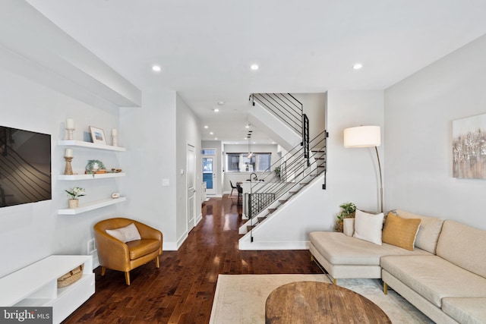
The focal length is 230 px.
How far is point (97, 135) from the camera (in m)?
3.36
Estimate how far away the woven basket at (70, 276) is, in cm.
237.3
